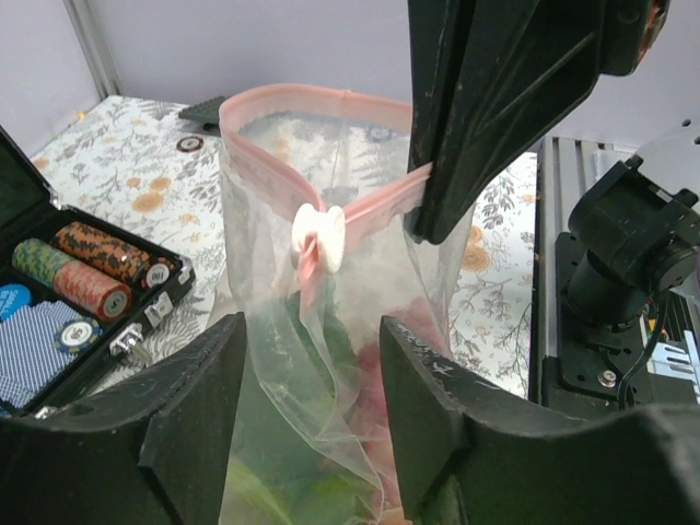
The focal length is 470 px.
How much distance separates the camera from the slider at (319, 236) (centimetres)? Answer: 11.5 cm
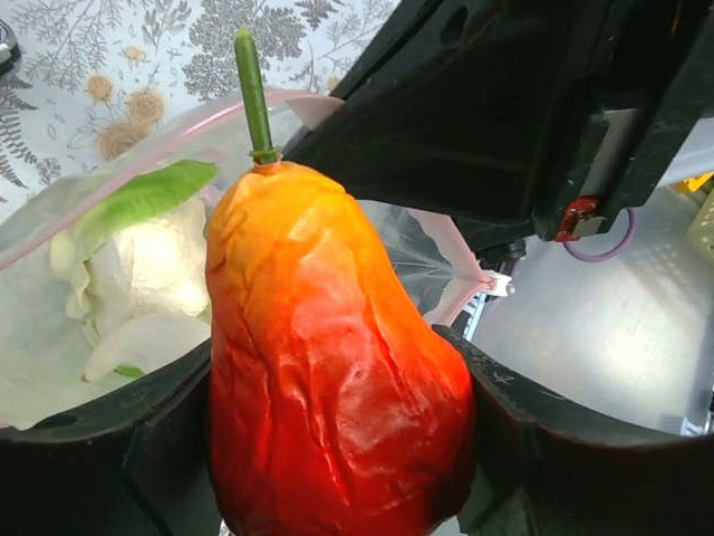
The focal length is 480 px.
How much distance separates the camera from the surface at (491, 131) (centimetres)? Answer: 12.6 cm
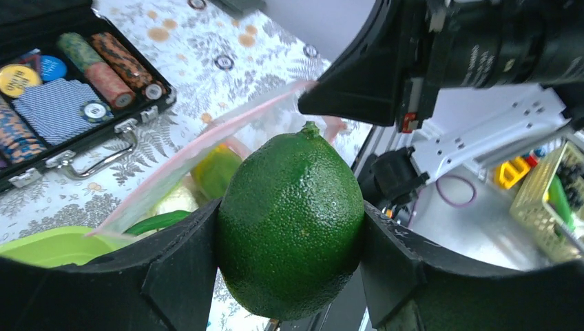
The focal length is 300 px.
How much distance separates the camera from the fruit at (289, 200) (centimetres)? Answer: 10.6 cm
